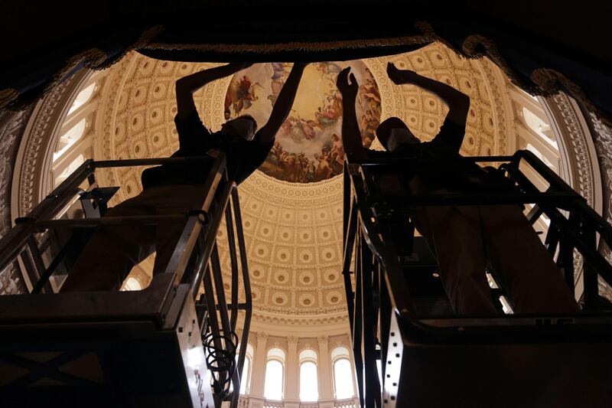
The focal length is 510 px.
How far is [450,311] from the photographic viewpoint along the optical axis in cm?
409

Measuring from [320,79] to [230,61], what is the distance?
45.5 feet

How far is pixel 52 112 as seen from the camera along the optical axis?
8.55 m

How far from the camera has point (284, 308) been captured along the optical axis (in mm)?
17453

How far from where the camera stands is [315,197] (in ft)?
61.2

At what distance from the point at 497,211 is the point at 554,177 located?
0.61 metres

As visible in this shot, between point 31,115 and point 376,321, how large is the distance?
6.63 metres

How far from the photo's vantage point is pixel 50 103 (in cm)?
844

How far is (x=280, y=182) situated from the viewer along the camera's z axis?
18.6 metres

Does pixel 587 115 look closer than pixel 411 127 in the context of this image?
Yes

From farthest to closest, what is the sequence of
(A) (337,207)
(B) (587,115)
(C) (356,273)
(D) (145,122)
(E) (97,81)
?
(A) (337,207), (D) (145,122), (E) (97,81), (B) (587,115), (C) (356,273)

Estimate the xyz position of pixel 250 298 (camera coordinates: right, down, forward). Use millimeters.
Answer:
(-530, 907, 4852)

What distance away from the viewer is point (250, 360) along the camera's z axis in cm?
1546

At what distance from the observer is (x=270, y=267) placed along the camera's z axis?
18.1 meters

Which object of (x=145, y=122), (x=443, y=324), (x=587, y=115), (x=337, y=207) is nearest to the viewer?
(x=443, y=324)

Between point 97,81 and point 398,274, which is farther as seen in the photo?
point 97,81

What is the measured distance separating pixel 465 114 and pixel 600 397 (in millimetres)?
2406

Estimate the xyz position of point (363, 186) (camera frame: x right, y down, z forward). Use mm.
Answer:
(425, -130, 3738)

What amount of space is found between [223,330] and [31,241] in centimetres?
159

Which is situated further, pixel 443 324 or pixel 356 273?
pixel 356 273

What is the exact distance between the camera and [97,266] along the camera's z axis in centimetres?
305

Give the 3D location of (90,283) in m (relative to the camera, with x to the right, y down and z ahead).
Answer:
(-1.25, 0.46, 2.95)

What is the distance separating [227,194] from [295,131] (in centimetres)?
1556
